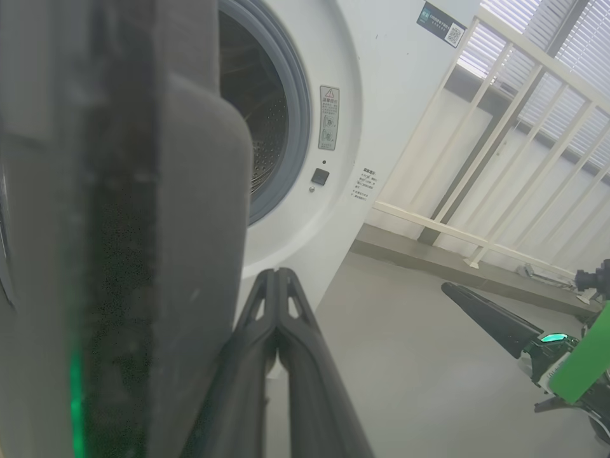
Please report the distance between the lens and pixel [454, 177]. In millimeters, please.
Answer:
Its depth is about 1385 millimeters.
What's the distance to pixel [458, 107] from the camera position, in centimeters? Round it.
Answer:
That's 122 centimeters.
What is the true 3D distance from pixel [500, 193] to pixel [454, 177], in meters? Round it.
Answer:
0.22 meters or so.
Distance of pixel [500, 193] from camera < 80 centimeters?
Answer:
no
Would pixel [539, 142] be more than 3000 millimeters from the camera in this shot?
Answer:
no
